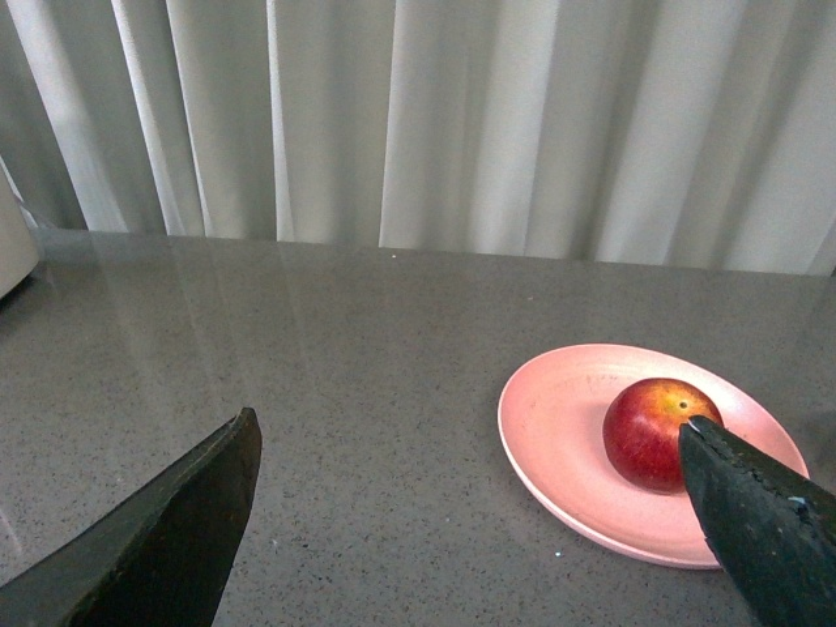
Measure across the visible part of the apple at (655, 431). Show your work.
True size ≈ 7.9 cm
Endpoints: (627, 478), (685, 383)
Size in the image = √((685 − 627)² + (478 − 383)²) = 111 px
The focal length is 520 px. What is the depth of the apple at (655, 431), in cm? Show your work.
Depth = focal length × true size / size in the image = 520 × 7.9 / 111 = 37.0 cm
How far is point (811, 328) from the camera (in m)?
0.59
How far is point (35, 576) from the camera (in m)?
0.06
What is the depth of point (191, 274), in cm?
67.7
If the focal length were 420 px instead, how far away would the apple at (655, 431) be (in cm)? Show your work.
Depth = focal length × true size / size in the image = 420 × 7.9 / 111 = 29.9 cm
